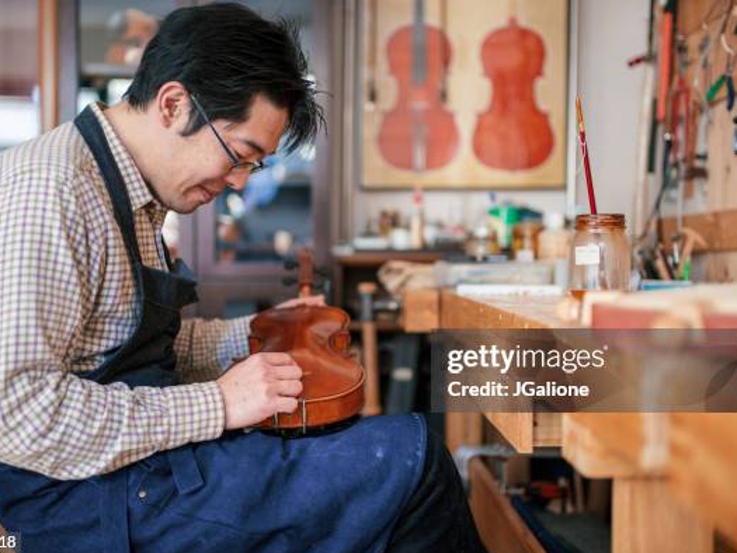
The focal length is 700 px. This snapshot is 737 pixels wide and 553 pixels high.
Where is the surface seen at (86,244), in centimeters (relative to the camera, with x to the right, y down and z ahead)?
(-42, -5, 103)

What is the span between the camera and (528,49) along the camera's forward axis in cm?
338

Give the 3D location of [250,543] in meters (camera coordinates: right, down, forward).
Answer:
(-0.17, 0.39, 1.03)

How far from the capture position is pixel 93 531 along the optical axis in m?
1.03

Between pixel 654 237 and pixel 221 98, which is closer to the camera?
pixel 221 98

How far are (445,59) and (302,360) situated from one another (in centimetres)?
244

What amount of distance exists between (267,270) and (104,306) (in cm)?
197

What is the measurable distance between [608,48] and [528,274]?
1.83 metres

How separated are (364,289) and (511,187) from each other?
3.20ft

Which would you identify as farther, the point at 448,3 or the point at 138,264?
the point at 448,3

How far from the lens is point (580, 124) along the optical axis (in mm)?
1188

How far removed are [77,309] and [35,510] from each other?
0.33 m

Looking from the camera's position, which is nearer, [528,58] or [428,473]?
[428,473]

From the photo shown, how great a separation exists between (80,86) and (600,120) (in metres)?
2.21

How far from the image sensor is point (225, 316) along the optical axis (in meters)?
3.03

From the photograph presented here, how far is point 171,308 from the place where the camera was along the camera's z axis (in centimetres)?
124

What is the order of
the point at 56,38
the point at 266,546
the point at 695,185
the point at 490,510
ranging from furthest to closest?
the point at 56,38 > the point at 695,185 > the point at 490,510 > the point at 266,546

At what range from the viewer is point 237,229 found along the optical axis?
3.14 metres

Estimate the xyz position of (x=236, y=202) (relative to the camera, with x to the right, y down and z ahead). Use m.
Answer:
(-0.60, -0.33, 3.17)

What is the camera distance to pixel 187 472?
3.36 feet

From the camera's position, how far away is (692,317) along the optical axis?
0.56 metres

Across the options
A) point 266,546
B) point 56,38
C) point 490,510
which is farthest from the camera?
point 56,38

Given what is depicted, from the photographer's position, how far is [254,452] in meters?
1.06
